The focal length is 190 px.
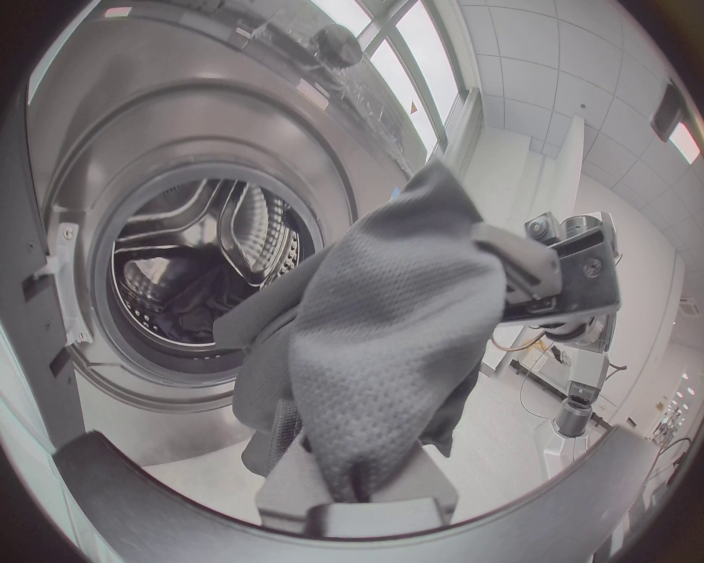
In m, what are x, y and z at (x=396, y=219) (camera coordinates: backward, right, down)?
(-0.074, 0.018, -0.025)

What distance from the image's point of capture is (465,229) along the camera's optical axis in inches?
3.15

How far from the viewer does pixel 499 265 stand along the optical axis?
69 millimetres

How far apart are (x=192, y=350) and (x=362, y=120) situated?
0.440m

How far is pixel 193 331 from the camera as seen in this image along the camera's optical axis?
0.289 m

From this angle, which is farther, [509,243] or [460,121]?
[460,121]

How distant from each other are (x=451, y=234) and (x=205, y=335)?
0.410 m

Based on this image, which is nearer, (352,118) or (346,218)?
(352,118)

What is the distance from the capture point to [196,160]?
0.123 metres

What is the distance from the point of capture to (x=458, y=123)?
157.3 cm

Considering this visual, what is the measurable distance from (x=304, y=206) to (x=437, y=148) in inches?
91.33

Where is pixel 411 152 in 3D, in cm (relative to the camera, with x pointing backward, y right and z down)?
(-30.2, 10.9, -23.7)

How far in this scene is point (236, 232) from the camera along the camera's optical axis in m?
0.433

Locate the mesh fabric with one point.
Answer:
(388, 329)

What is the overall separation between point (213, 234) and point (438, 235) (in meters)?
0.485

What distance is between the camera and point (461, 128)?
5.067 feet

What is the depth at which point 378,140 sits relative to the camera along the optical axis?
242mm

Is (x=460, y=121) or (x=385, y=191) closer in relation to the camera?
(x=385, y=191)
